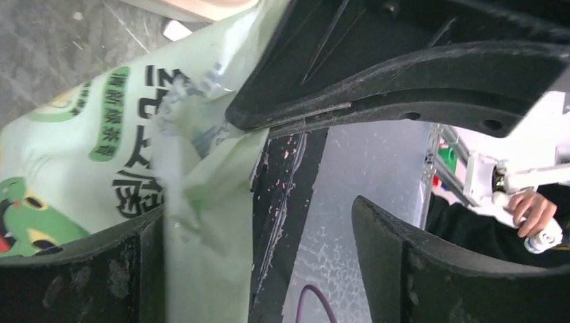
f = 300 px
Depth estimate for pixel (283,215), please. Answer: 16.4 in
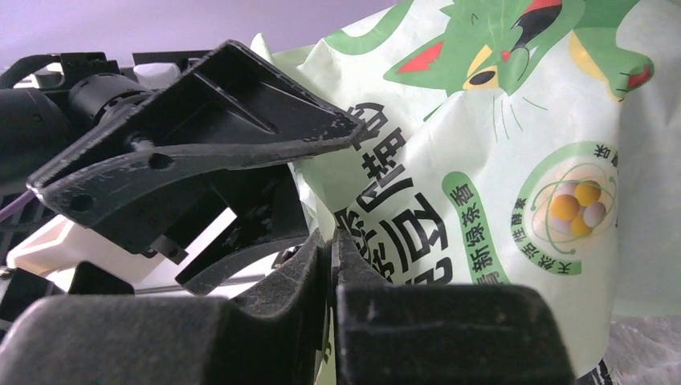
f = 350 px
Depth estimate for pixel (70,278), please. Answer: 6.5 in
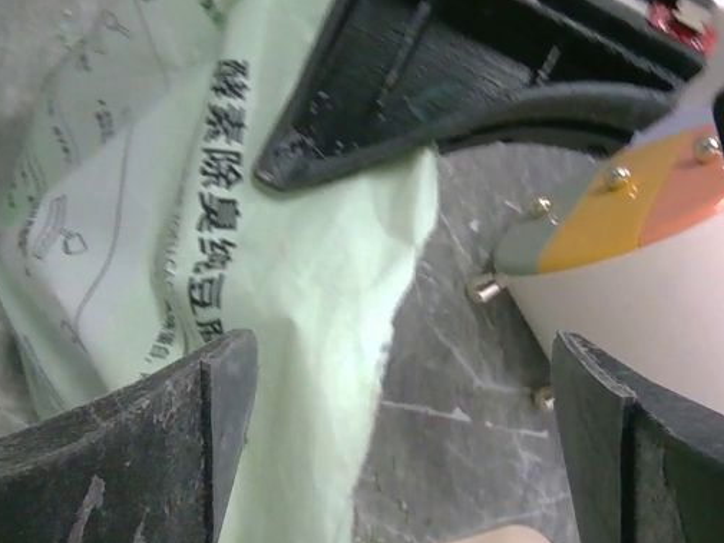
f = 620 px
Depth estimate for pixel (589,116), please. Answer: 7.2 in
